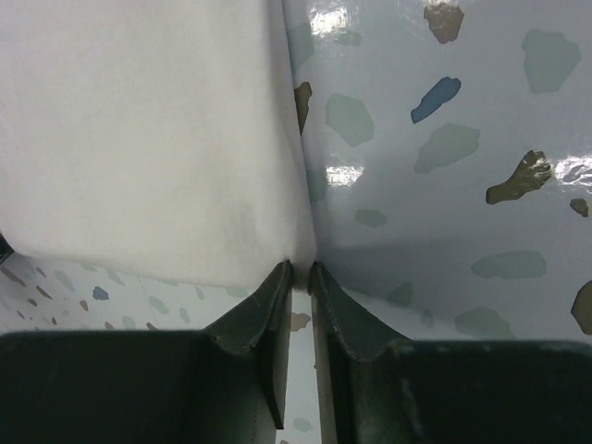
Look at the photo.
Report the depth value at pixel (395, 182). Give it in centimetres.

approx. 12.1 cm

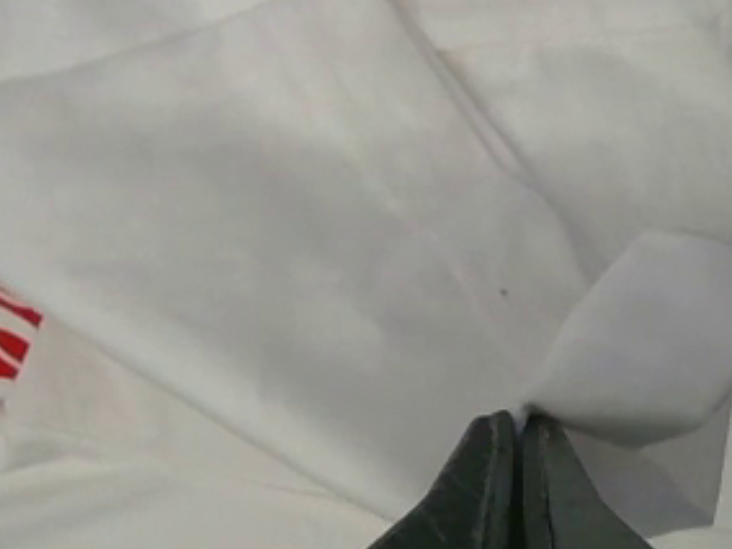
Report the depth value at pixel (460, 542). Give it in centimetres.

approx. 9.3 cm

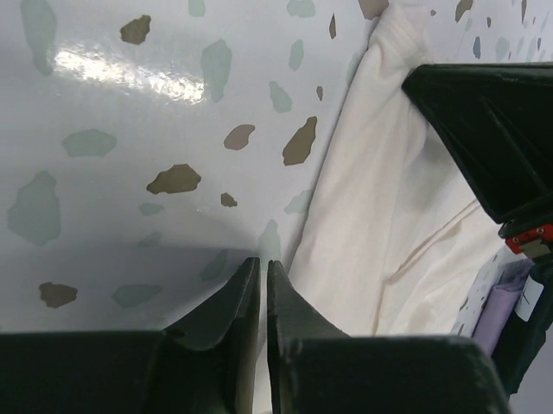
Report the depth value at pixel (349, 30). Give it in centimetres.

approx. 14.6 cm

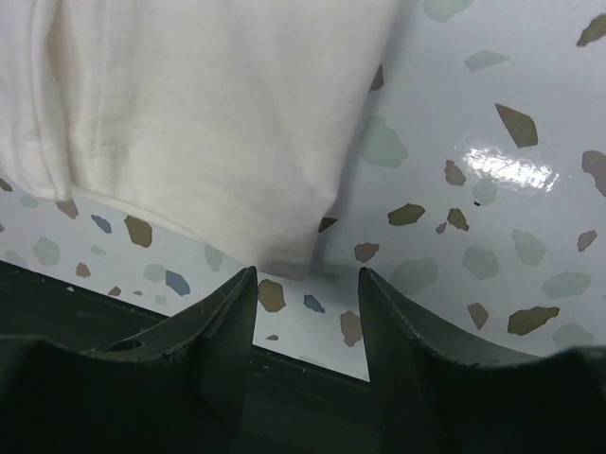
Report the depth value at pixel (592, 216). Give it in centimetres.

approx. 12.6 cm

